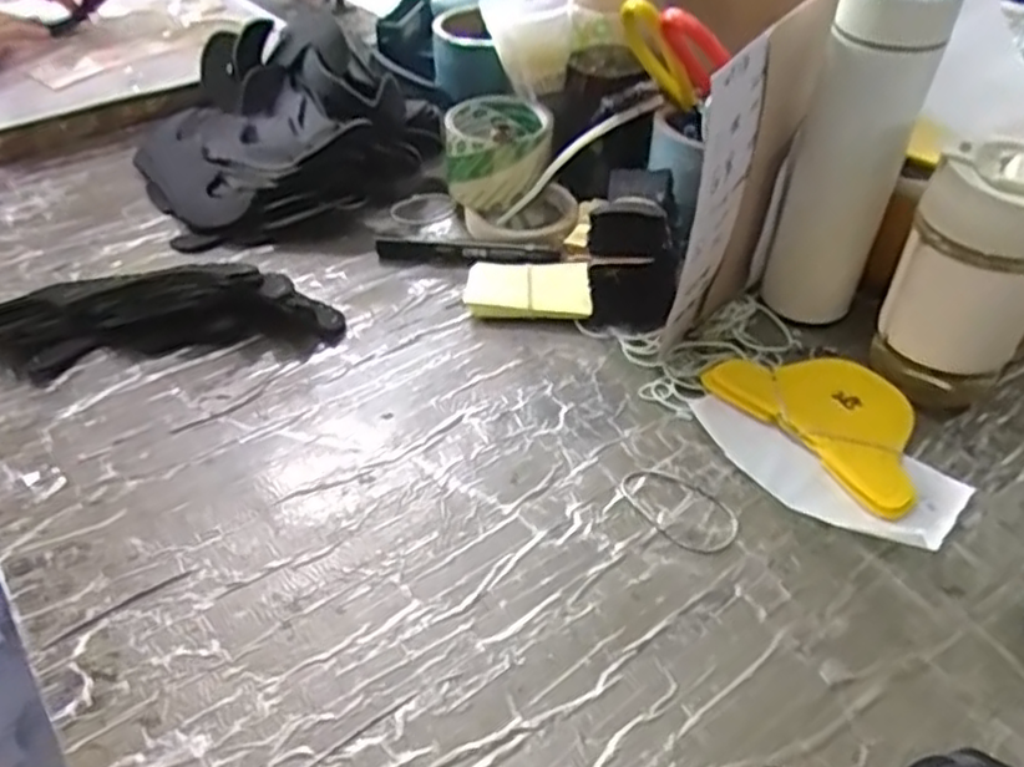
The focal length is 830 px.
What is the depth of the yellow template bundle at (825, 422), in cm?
52.5
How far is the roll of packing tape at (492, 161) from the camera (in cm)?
70.0
